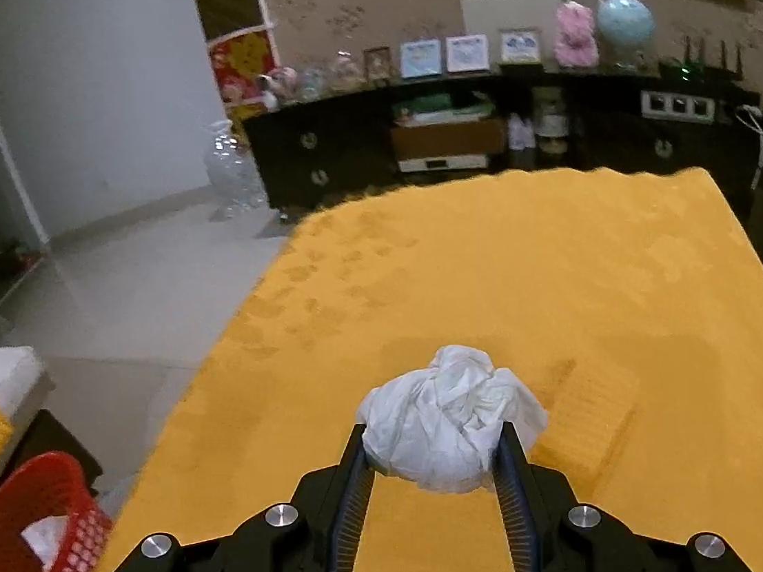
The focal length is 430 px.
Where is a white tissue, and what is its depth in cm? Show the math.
Pixel: (435, 421)
Edge pixels: (403, 375), (490, 467)
Apparent span = √((490 - 403)² + (467 - 375)²) = 127 px
Physical span ≈ 3.5 cm
Distance = focal length · physical span / apparent span = 430 · 3.5 / 127 = 11.9 cm
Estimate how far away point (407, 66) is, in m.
1.14
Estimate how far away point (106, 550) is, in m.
0.21
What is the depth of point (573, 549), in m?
0.07
